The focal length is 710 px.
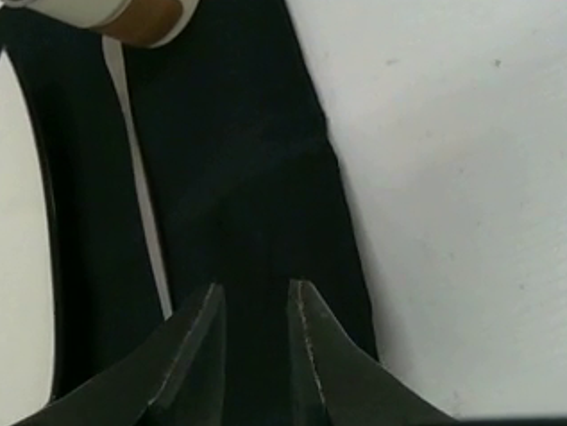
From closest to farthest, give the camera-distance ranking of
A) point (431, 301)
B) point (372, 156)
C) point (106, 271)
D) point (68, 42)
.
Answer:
point (431, 301), point (372, 156), point (106, 271), point (68, 42)

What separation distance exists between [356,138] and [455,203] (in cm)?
5.5

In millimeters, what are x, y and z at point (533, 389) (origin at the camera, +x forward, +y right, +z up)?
(238, 84, -59)

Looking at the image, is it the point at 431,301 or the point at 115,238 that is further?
the point at 115,238

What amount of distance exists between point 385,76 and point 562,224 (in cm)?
9.9

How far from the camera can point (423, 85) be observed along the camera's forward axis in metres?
0.289

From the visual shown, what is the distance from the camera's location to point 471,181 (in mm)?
268

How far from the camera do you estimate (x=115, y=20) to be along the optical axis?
0.349m

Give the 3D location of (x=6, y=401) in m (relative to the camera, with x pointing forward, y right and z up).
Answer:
(0.348, -0.137, -0.093)

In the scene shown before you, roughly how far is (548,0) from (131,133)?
0.711 ft

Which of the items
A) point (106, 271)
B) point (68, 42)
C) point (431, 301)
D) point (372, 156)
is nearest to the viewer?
point (431, 301)

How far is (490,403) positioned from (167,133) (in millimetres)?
207

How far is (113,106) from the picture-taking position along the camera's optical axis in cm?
39.3

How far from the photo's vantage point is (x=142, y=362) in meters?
0.100

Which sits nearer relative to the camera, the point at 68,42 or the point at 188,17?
the point at 188,17

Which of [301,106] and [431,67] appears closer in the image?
[431,67]

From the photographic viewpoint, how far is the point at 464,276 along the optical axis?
26.1 centimetres

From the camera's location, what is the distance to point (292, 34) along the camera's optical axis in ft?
1.089

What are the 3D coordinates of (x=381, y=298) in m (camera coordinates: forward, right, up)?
(0.279, 0.039, -0.033)

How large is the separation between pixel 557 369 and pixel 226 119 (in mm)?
187

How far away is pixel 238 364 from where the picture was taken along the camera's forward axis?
0.300 meters

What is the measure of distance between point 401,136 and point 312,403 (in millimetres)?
216

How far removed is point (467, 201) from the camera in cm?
26.7
